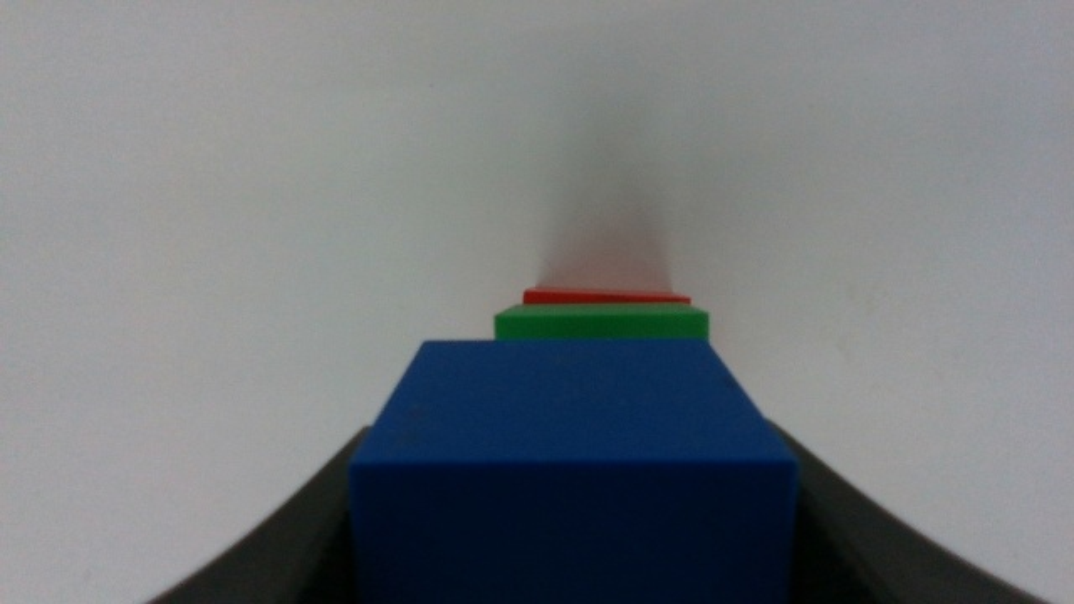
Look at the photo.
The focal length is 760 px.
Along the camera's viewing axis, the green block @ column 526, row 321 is 0.20 m out.
